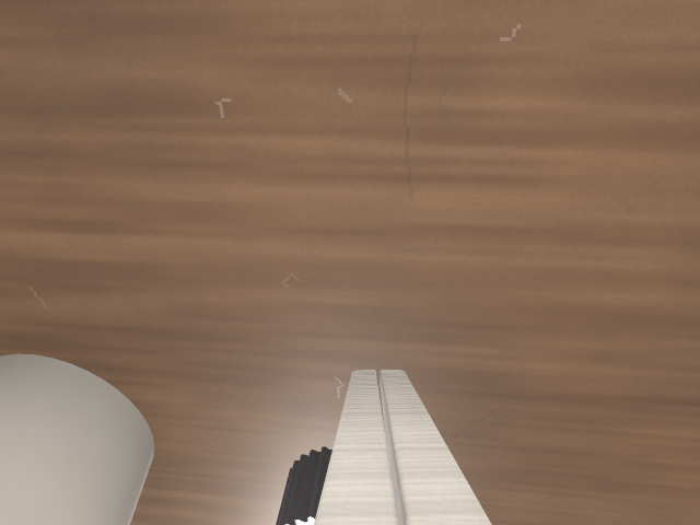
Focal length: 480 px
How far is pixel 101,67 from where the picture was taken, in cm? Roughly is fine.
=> 9
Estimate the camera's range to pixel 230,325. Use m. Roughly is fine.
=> 0.12
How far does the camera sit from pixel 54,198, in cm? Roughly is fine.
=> 11
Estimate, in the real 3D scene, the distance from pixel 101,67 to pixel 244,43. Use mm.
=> 30
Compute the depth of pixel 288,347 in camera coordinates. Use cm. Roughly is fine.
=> 13
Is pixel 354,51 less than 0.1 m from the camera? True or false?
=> True
